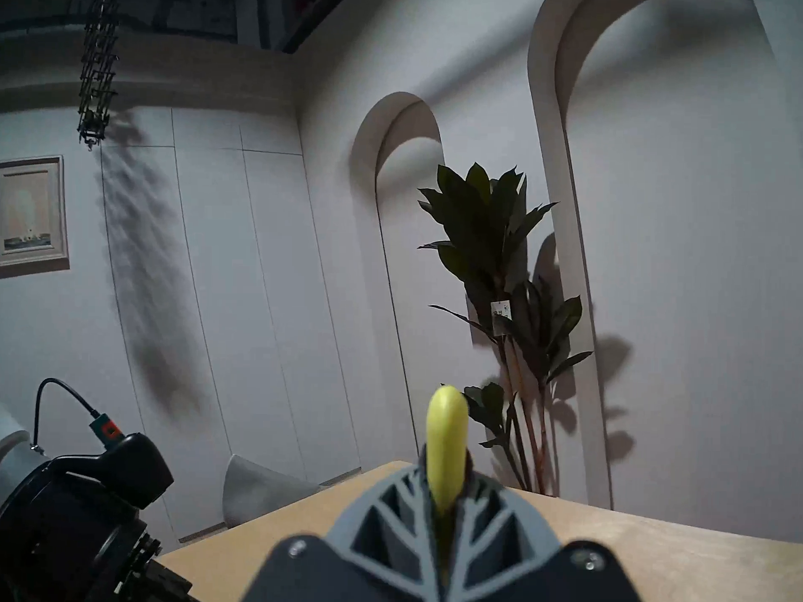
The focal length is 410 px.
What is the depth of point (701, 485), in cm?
140.3
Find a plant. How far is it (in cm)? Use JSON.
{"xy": [484, 216], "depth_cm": 138.0}
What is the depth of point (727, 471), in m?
1.324
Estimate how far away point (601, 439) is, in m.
1.642
